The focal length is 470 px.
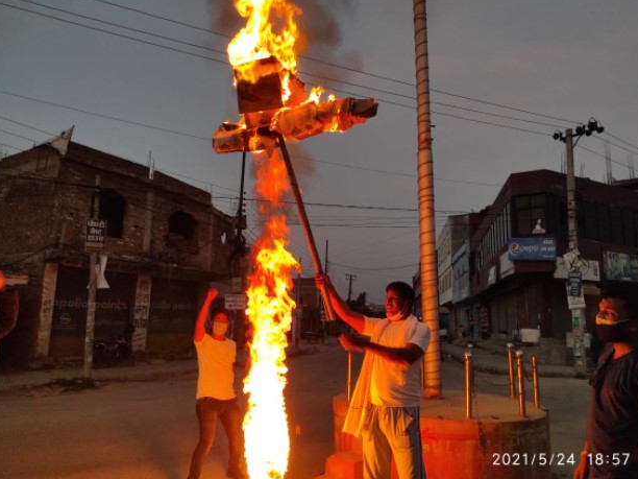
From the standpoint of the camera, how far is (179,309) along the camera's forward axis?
24.7m

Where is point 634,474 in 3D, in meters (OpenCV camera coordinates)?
(1.76, 1.31, 2.65)

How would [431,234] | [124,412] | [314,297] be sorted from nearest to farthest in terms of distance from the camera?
[431,234], [124,412], [314,297]

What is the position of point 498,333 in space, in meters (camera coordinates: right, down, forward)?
(13.71, 7.15, 36.17)

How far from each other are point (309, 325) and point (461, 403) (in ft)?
182

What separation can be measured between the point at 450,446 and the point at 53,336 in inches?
734

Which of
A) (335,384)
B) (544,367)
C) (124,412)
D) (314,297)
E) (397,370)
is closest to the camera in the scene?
(397,370)

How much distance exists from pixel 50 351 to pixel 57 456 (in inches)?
558

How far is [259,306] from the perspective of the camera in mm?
5123

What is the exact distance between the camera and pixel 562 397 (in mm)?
12787

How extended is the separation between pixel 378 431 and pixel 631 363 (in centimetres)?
180

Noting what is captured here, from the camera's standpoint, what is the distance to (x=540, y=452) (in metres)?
5.00

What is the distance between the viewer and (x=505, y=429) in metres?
4.77

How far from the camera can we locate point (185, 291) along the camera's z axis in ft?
82.1

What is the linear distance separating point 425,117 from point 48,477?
23.1ft

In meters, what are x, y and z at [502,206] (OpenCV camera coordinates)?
(11.85, -2.15, 30.55)

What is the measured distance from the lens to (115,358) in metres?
20.4

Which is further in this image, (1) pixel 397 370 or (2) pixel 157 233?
(2) pixel 157 233

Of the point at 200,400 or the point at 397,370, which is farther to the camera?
the point at 200,400

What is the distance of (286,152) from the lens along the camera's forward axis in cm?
436

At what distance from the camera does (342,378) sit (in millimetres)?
17098

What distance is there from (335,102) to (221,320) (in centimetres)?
284

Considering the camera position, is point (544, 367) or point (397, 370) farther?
point (544, 367)
